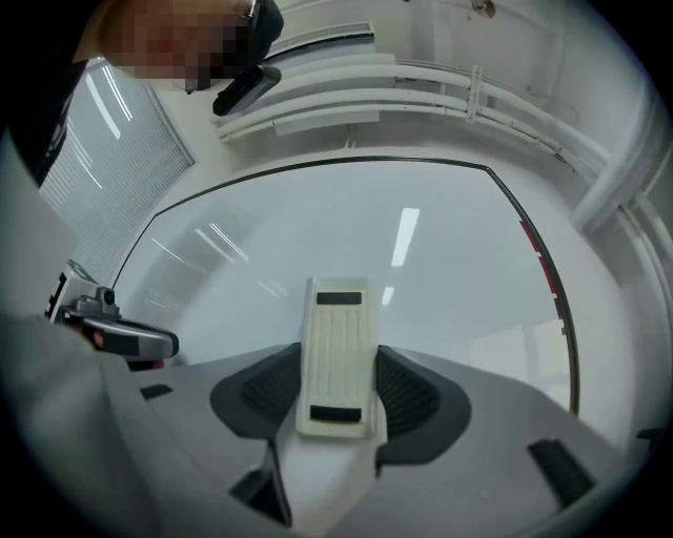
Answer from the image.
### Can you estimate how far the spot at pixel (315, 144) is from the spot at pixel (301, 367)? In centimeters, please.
Around 159.9 cm.

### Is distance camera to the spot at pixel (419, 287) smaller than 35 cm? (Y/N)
Y

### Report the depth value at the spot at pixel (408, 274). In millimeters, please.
Depth: 150 mm.

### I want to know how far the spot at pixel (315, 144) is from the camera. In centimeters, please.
I'd say 119.1 cm.

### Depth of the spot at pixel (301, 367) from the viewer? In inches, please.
Maybe 3.7 in.

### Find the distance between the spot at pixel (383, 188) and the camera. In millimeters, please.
It's about 225 mm away.

